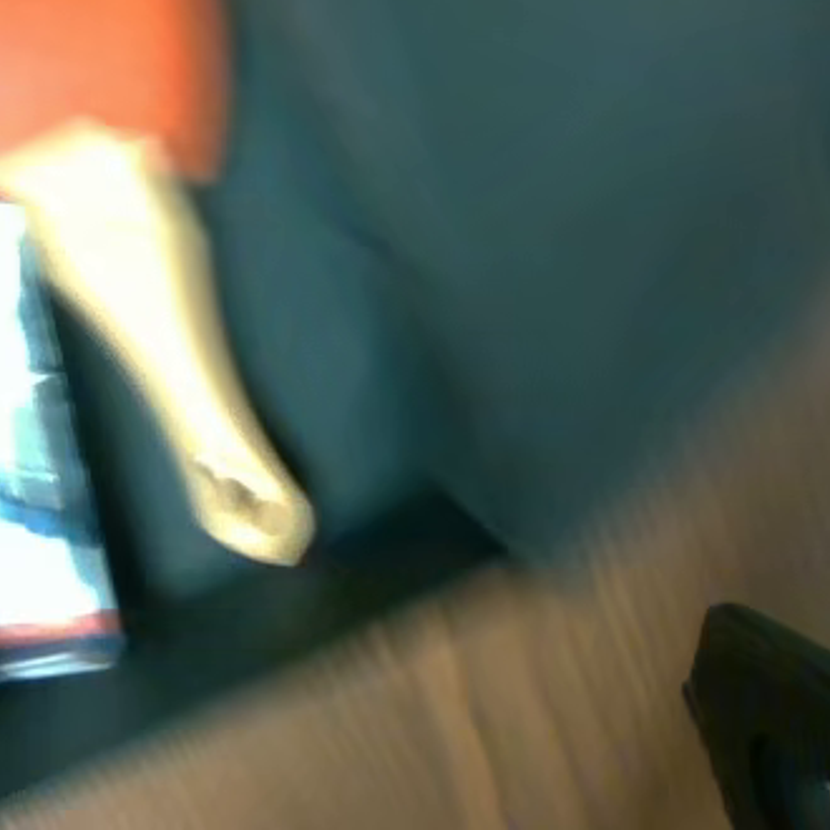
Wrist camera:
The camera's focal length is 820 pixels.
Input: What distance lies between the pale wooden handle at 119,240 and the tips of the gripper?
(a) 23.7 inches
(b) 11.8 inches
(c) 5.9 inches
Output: (c) 5.9 inches
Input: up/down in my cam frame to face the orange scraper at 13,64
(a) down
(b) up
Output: (b) up
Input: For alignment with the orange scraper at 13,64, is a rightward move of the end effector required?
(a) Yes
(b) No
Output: (b) No
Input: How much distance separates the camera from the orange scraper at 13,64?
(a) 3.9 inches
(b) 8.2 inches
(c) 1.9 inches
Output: (b) 8.2 inches
